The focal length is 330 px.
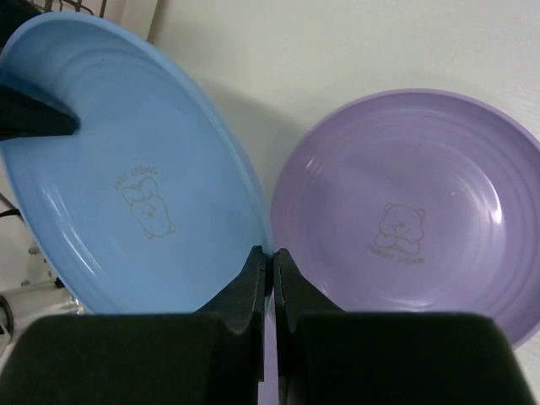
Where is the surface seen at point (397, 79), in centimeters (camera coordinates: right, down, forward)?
(9.2, -9.6, 24.9)

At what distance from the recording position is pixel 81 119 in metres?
0.190

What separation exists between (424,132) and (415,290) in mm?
116

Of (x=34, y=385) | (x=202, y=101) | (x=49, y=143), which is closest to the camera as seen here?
(x=34, y=385)

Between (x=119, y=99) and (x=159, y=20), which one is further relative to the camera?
(x=159, y=20)

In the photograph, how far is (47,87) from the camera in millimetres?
181

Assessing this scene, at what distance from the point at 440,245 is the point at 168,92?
0.674ft

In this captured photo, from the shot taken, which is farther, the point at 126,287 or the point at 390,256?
the point at 390,256

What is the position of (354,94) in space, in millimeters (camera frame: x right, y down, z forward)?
(63, -90, 265)

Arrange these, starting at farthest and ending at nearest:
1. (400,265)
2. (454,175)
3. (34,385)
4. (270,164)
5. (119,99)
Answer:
(270,164), (400,265), (454,175), (119,99), (34,385)

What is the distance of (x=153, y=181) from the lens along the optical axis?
188mm

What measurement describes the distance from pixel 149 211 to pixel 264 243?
92 mm

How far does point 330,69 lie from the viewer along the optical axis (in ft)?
0.896

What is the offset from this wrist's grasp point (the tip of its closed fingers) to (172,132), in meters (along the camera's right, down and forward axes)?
(-0.049, -0.059, 0.018)

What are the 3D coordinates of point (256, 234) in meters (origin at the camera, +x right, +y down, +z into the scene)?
(-0.009, 0.014, 0.163)

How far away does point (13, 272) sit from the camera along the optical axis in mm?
537

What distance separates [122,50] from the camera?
0.150 meters

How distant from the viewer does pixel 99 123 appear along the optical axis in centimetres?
18.7

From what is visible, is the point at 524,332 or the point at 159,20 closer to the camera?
the point at 524,332

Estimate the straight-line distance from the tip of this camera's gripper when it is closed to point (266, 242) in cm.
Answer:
1.2

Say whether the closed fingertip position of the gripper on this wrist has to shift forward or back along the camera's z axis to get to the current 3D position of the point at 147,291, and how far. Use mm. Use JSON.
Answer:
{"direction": "forward", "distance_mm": 66}

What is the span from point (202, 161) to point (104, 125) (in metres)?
0.067

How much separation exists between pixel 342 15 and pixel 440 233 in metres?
0.187

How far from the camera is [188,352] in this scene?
0.032m

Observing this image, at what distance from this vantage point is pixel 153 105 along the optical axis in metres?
0.164

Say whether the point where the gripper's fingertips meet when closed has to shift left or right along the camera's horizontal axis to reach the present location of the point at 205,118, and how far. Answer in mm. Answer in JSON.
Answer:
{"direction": "left", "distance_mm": 29}

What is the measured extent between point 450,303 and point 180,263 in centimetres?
19.0
